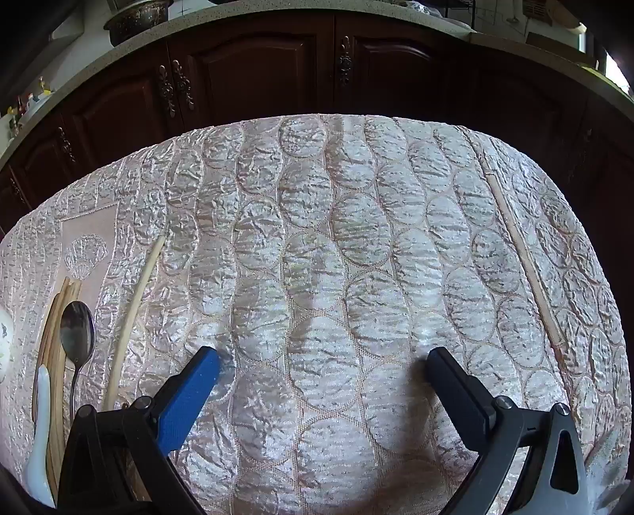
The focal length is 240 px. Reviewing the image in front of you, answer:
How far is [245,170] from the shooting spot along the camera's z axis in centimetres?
14.1

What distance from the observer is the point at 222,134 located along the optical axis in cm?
14.4

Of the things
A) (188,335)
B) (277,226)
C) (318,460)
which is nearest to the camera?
(318,460)

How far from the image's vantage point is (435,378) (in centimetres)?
9.1

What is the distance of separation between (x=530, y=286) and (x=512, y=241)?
3.3cm

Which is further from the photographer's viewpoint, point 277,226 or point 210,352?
point 277,226

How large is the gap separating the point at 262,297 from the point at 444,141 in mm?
172

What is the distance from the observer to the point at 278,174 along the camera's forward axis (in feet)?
0.465

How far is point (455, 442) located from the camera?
0.077 m

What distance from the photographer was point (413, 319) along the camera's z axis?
0.377ft

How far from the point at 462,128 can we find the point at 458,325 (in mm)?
177

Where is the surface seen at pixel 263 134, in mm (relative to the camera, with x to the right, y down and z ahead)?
(-39, -103, 145)

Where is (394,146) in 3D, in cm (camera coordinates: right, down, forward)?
(5.2, -9.5, 14.6)

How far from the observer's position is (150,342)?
107 millimetres

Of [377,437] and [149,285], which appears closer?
[377,437]

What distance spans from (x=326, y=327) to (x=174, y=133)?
686mm

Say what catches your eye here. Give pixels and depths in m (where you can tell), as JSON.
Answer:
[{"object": "white ceramic spoon", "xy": [40, 444]}, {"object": "quilt-covered counter", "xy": [317, 238], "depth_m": 0.136}, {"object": "steel spoon", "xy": [77, 337]}]

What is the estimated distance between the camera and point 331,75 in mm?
450
